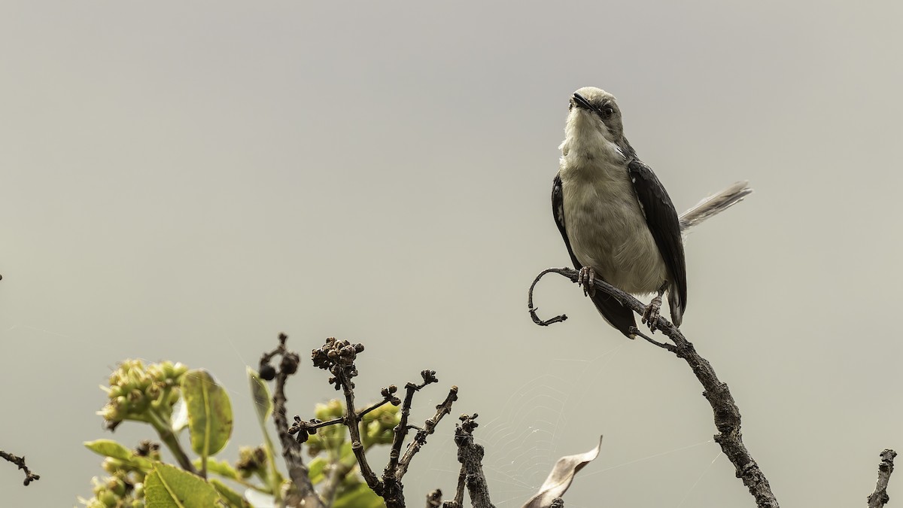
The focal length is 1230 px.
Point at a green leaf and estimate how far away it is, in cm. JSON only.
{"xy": [262, 418], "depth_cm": 37.4}
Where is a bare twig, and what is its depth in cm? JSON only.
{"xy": [709, 384], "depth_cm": 50.5}
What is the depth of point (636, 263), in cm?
73.9
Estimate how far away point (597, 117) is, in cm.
75.5
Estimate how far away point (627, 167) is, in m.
0.754
